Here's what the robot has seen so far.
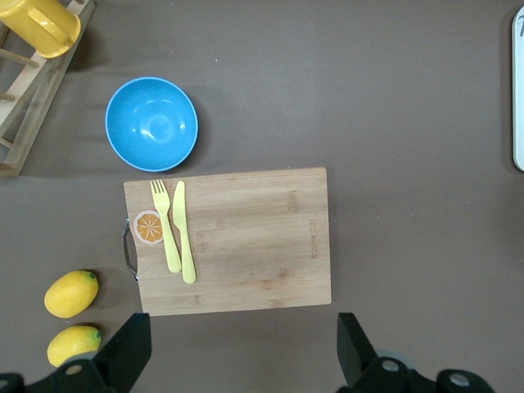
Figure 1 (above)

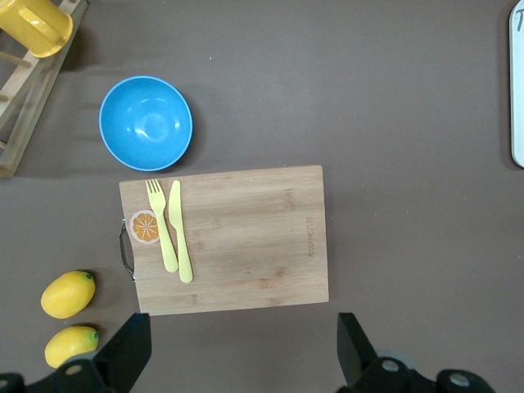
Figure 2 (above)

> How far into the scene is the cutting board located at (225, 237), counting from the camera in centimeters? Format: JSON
{"result_cm": 52.8}
